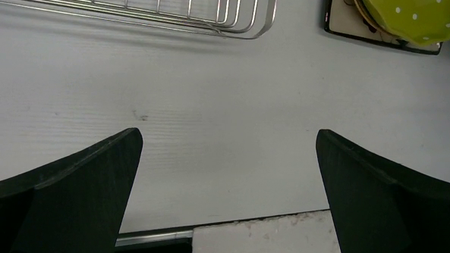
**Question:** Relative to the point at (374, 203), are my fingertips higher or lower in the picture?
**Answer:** higher

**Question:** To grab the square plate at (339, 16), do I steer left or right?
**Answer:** right

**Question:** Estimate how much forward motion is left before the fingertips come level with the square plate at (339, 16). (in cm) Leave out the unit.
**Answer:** 22.9

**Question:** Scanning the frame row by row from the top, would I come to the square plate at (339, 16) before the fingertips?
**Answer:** yes

